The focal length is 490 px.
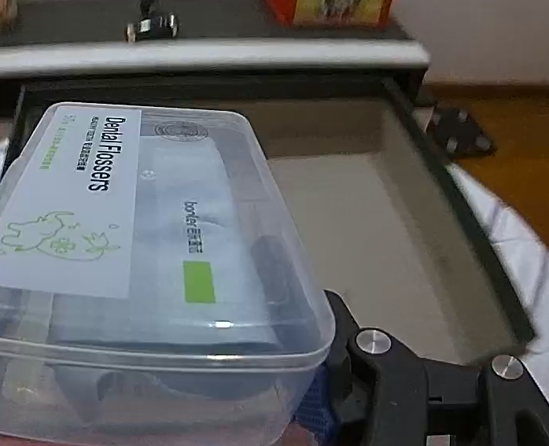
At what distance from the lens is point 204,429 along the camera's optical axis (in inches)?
3.34

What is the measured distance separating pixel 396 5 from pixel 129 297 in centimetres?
162.2

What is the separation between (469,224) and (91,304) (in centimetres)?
26.8

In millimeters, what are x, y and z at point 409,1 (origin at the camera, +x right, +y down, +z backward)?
(491, -694, -1470)

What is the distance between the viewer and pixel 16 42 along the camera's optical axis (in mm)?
941

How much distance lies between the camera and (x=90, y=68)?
3.041 ft

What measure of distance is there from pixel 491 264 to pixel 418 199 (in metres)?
0.087

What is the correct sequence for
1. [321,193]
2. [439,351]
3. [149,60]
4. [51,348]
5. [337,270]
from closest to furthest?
[51,348], [439,351], [337,270], [321,193], [149,60]

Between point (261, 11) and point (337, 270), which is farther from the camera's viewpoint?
point (261, 11)

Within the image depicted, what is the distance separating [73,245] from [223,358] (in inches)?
1.31

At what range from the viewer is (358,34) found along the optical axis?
1207mm

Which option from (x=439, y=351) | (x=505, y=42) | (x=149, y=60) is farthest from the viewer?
(x=505, y=42)

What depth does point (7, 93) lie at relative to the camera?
0.933 meters

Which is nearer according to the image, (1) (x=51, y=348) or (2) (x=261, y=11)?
(1) (x=51, y=348)

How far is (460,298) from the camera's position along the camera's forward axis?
0.295 meters

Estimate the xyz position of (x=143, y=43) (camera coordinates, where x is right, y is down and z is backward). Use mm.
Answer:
(-287, -402, -1006)

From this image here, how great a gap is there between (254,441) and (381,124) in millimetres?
330

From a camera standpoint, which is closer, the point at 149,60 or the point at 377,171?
the point at 377,171

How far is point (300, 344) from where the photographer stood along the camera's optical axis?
0.079 meters

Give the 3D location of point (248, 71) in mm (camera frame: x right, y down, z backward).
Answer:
(-51, -336, -1054)

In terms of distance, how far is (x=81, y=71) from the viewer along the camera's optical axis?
92.5 centimetres

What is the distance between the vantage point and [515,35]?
172.1 centimetres

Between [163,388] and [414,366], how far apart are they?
0.144 feet
